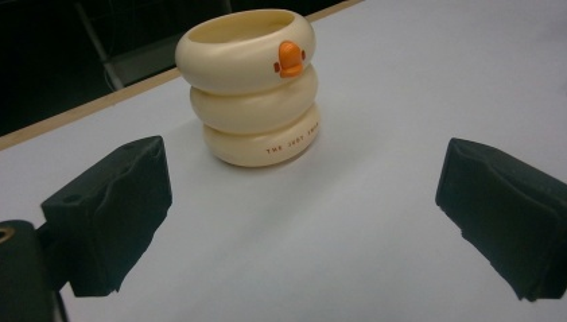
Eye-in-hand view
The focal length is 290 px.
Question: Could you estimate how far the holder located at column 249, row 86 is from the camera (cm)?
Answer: Roughly 18.8 cm.

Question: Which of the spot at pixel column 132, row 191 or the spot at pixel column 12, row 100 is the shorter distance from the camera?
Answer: The spot at pixel column 132, row 191.

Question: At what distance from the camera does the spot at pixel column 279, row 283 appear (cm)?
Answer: Roughly 16.0 cm.

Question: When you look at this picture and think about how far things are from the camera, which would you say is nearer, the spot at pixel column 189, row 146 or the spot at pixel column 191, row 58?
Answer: The spot at pixel column 191, row 58.

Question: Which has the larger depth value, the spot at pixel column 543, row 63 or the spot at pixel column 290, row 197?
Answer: The spot at pixel column 543, row 63.

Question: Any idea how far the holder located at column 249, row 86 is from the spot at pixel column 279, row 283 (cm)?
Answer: Roughly 12.0 cm.

